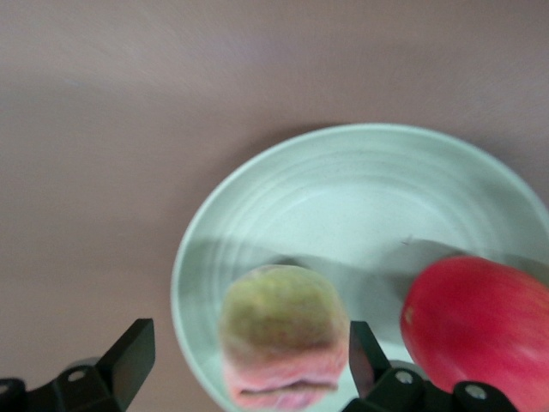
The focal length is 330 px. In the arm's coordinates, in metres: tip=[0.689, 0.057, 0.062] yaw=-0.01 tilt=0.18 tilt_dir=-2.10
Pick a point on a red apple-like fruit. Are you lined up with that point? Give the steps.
Red apple-like fruit: at (479, 330)
Spot straight below the gripper: (254, 328)
Gap right in the image ≈ 0.106 m
Gap up in the image ≈ 0.004 m
Image right, in the arm's axes = (cos(yaw), sin(yaw)) = (cos(-0.01), sin(-0.01)) = (1.000, -0.010)
Image up, in the arm's axes = (-sin(yaw), cos(yaw)) = (0.010, 1.000)
Move = gap right × image right + gap up × image up = 0.106 × (1.000, -0.010) + 0.004 × (0.010, 1.000) = (0.106, 0.003) m
New position = tip + move = (0.689, 0.057) + (0.106, 0.003) = (0.795, 0.060) m
Length of the move = √(0.106² + 0.003²) = 0.106 m
Lined up (within 0.02 m)? 0.106 ≥ 0.02, so no
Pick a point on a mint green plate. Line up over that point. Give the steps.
Mint green plate: at (361, 215)
Spot straight below the gripper: (254, 328)
Gap right in the image ≈ 0.059 m
Gap up in the image ≈ 0.043 m
Image right, in the arm's axes = (cos(yaw), sin(yaw)) = (cos(-0.01), sin(-0.01)) = (1.000, -0.010)
Image up, in the arm's axes = (-sin(yaw), cos(yaw)) = (0.010, 1.000)
Move = gap right × image right + gap up × image up = 0.059 × (1.000, -0.010) + 0.043 × (0.010, 1.000) = (0.059, 0.042) m
New position = tip + move = (0.689, 0.057) + (0.059, 0.042) = (0.748, 0.099) m
Length of the move = √(0.059² + 0.042²) = 0.072 m
Lined up before the move (within 0.02 m)? 0.072 ≥ 0.02, so no
